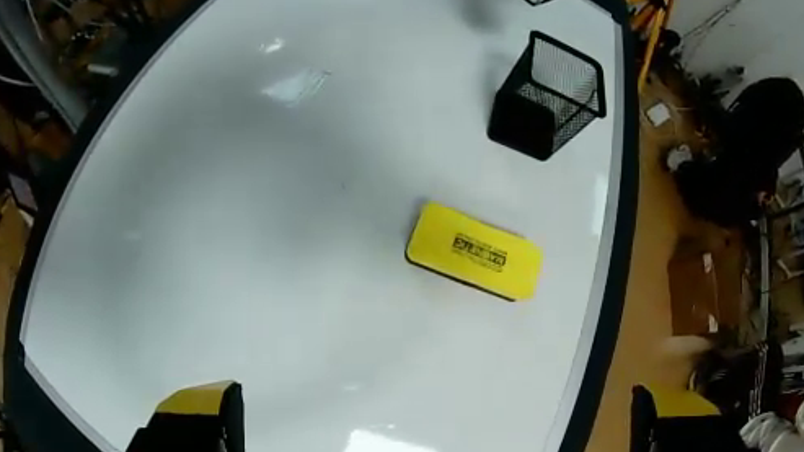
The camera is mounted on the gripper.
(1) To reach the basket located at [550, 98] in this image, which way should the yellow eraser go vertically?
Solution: up
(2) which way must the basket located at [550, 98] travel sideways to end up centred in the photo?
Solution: left
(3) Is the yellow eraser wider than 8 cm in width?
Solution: nope
